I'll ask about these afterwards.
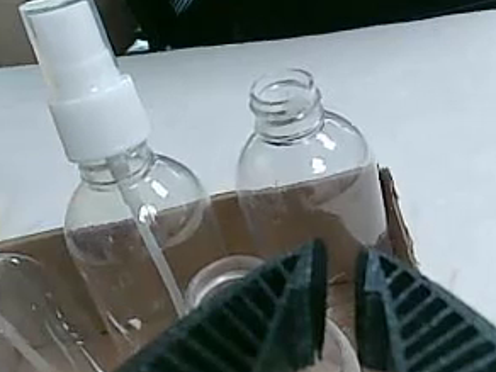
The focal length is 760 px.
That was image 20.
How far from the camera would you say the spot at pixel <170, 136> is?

around 44.7 cm

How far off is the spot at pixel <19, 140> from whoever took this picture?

around 48.6 cm

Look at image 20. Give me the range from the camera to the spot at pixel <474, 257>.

around 31.6 cm

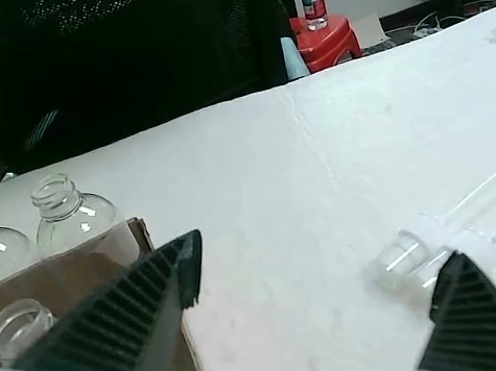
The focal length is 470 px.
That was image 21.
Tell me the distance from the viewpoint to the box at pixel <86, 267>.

around 22.7 cm

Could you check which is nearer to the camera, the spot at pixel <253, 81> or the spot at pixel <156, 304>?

the spot at pixel <156, 304>

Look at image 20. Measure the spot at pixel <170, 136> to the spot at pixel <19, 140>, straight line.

around 9.9 cm

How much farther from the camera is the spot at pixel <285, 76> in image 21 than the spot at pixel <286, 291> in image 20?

61.1 cm

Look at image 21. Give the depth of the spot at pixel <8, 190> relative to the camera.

around 48.4 cm

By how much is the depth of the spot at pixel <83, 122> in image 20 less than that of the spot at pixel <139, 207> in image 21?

18.3 cm

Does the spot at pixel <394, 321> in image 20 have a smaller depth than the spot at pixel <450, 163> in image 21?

yes

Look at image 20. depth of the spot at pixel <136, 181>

around 22.8 cm

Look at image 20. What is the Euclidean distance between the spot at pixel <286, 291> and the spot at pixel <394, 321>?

around 1.9 cm

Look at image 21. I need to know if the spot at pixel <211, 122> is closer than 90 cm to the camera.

yes

